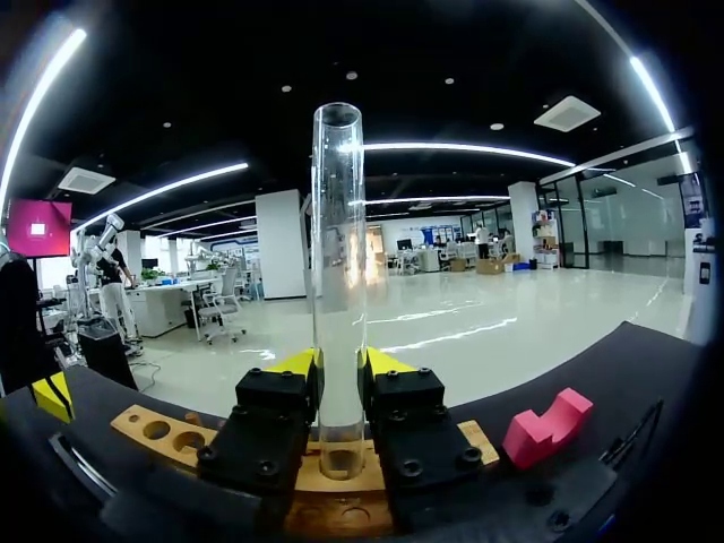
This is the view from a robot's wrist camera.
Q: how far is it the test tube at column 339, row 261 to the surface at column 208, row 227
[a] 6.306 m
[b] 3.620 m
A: a
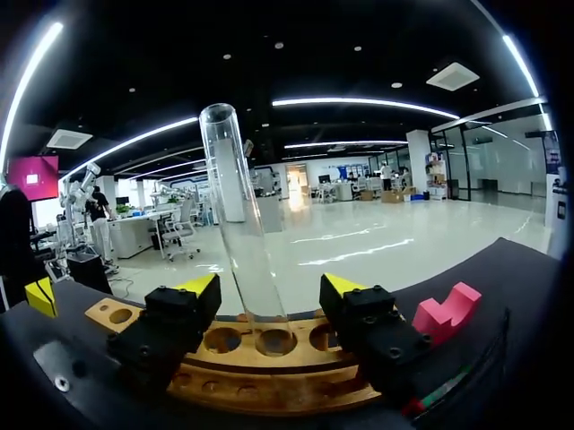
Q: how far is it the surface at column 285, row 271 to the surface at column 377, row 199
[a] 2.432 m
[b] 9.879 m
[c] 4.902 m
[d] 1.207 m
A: c
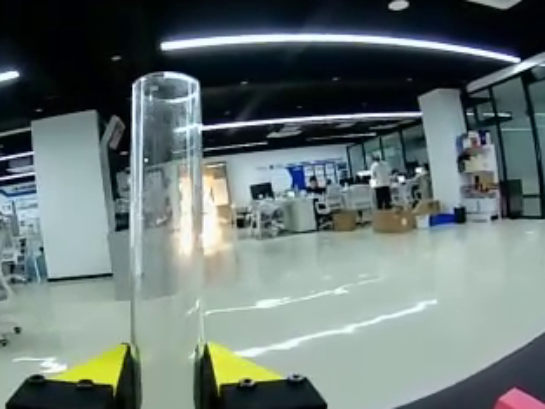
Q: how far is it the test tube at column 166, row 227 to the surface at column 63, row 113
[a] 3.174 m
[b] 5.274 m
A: b
